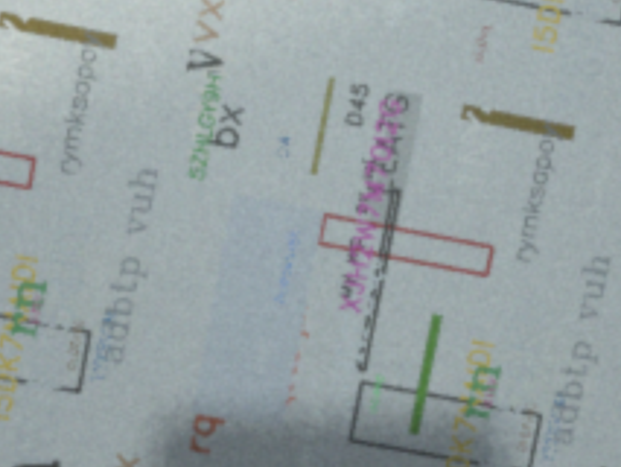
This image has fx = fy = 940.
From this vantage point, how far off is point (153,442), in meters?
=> Depth: 0.202 m.
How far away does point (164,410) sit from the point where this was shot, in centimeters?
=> Depth: 20.2 cm.
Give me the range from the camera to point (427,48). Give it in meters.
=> That's 0.196 m.
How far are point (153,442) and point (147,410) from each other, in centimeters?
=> They're about 0.7 cm apart.
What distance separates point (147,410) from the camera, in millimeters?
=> The camera is 202 mm from point (147,410).
